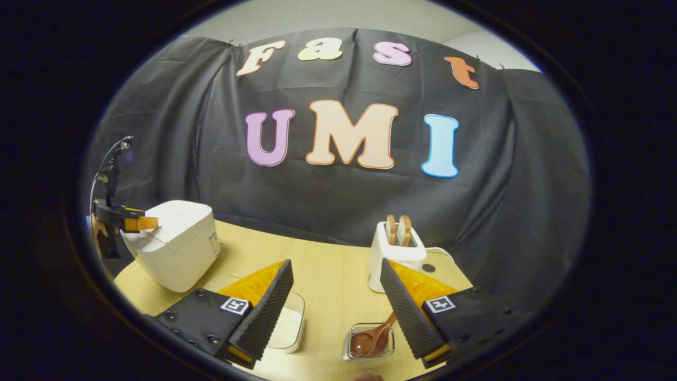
Out of the wooden bench located at (328, 275) and pixel (329, 86), closest to the camera is the wooden bench located at (328, 275).
Pixel (420, 187) lies at roughly 64.5 cm from the camera.
Comparing how far pixel (336, 220) and pixel (331, 301) are from the camera, the nearer is pixel (331, 301).
As for pixel (388, 316) and pixel (415, 170), the farther away is pixel (415, 170).
The estimated distance from pixel (331, 301) to the wooden bench located at (328, 275) is 11.4 cm.
